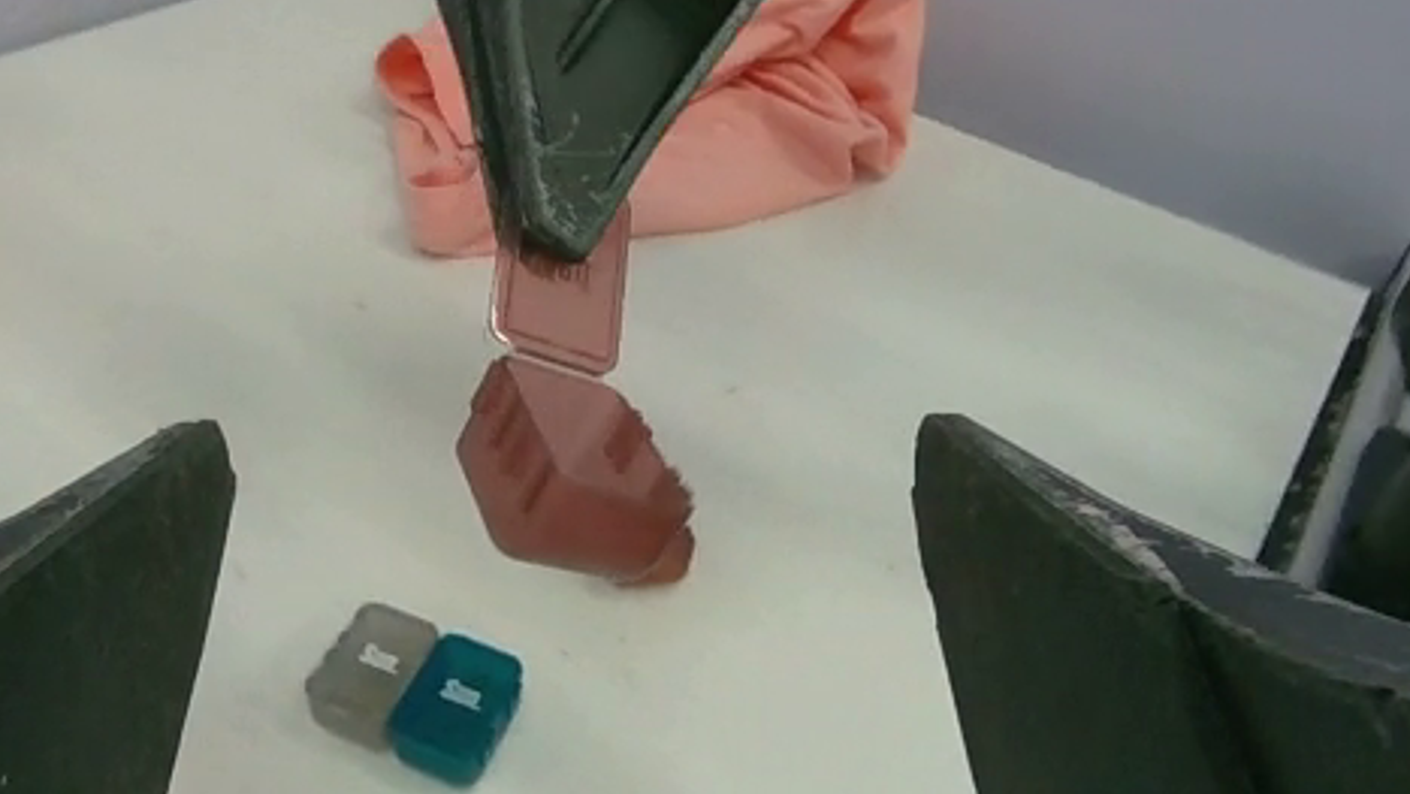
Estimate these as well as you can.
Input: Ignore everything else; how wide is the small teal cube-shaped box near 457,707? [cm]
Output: 3.1
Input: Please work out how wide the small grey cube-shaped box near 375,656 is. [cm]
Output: 2.6
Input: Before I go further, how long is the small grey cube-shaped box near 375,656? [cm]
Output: 3.9
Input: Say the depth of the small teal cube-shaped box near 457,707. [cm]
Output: 34.3
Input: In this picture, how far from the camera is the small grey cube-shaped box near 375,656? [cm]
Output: 35.6
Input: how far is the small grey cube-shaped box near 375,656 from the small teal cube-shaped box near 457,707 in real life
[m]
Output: 0.031
